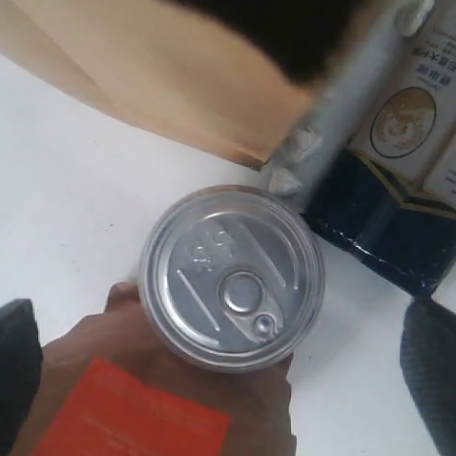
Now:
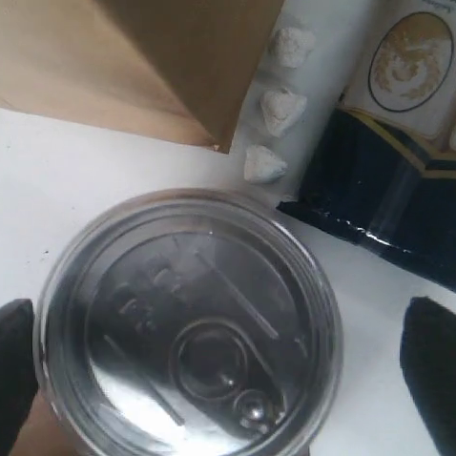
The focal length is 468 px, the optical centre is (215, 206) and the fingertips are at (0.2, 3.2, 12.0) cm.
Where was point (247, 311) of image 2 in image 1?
[269, 266]
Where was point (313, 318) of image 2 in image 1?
[308, 273]
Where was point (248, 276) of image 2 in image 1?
[272, 245]
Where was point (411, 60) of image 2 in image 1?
[403, 121]
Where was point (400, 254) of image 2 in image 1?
[376, 262]
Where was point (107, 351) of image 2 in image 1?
[178, 279]
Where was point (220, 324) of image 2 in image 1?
[250, 271]
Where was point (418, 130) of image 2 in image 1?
[402, 173]
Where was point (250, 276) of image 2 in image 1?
[273, 245]
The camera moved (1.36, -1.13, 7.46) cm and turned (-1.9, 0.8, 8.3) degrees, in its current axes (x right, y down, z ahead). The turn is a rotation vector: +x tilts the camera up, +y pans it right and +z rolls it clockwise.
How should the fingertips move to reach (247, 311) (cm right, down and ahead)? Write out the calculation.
In image 1: (269, 266)
Lens distortion: small
Corrected for the turn = (269, 266) rotated by (1.9, -0.8, -8.3) degrees = (269, 242)
Shift in y = 242 - 311 = -69 px
Pixels from centre = 242 - 206 = 36 px
Depth = (focal length · move down - pixels from centre · move ahead) / shift = (468 · (-1.13) - 36 · 7.46) / (-69) = (-528.84 - 268.56) / (-69) = -797.4 / (-69) = 11.6 cm
Right of the camera = (x - centre x) · depth / focal length = (247 - 215) · 11.6 / 468 = 0.8 cm
Down from the camera = (y - centre y) · depth / focal length = (311 - 206) · 11.6 / 468 = 2.6 cm
Offset = (right, down, depth) - fingertips = (0.8, 2.6, 11.6) - (0.2, 3.2, 12.0) = (0.6, -0.6, -0.4) cm
Would closing now pinch that exact spot? yes
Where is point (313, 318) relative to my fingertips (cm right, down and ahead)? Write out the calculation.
In image 1: (308, 273)
Lens distortion: small
Corrected for the turn = (308, 273) rotated by (1.9, -0.8, -8.3) degrees = (308, 244)
Shift in y = 244 - 318 = -74 px
Pixels from centre = 244 - 206 = 38 px
Depth = (focal length · move down - pixels from centre · move ahead) / shift = (468 · (-1.13) - 38 · 7.46) / (-74) = (-528.84 - 283.48) / (-74) = -812.32 / (-74) = 11.0 cm
Right of the camera = (x - centre x) · depth / focal length = (313 - 215) · 11.0 / 468 = 2.3 cm
Down from the camera = (y - centre y) · depth / focal length = (318 - 206) · 11.0 / 468 = 2.6 cm
Offset = (right, down, depth) - fingertips = (2.3, 2.6, 11.0) - (0.2, 3.2, 12.0) = (2.1, -0.6, -1.0) cm
Would closing now pinch that exact spot? maybe
